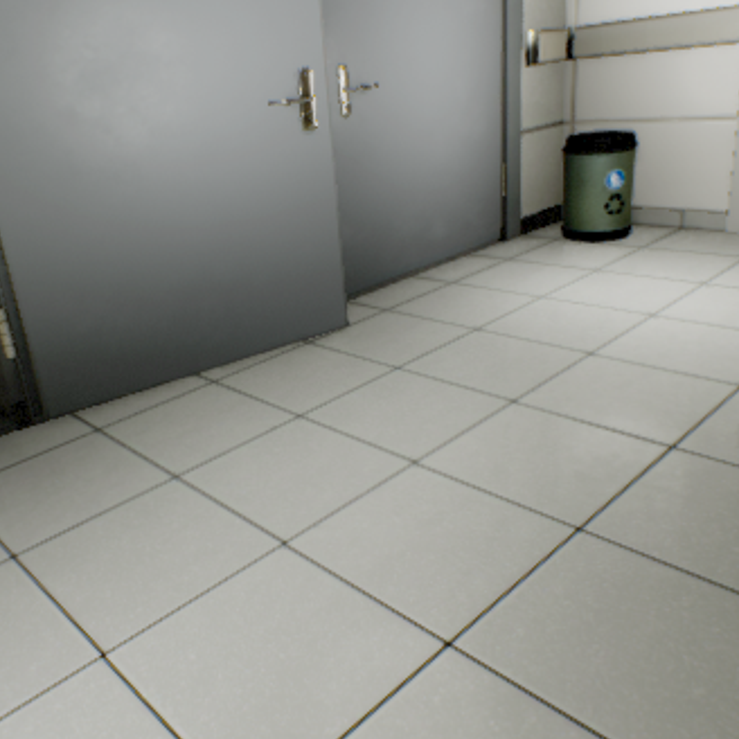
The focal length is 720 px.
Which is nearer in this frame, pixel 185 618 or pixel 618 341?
pixel 185 618

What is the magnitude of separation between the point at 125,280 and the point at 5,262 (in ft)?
1.32

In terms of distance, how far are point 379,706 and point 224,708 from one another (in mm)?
287

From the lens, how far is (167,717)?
1.30m

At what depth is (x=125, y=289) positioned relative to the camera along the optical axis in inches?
97.8

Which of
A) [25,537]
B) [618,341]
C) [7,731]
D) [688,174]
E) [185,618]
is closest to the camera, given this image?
[7,731]

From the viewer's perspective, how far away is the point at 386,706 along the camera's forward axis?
132 cm

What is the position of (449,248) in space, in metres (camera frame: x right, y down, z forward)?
(0.42, -0.67, 4.07)

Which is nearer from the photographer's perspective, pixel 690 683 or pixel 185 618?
pixel 690 683

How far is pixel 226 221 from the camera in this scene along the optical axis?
8.71 feet

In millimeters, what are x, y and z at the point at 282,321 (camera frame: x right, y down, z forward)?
(-370, -200, 2931)

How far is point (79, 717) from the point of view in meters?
1.31

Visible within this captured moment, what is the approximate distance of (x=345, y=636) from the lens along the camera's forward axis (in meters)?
1.49

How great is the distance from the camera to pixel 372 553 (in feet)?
5.69

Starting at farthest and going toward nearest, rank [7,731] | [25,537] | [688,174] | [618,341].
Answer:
[688,174] → [618,341] → [25,537] → [7,731]

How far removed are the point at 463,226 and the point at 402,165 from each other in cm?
64

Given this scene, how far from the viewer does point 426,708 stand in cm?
132

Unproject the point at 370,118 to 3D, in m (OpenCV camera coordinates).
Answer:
(-0.01, -1.19, 3.40)

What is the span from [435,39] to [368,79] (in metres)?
0.52

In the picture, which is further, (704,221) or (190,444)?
(704,221)

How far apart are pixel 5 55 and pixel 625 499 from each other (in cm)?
216

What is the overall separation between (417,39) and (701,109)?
5.51 feet

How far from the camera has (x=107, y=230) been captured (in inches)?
94.1
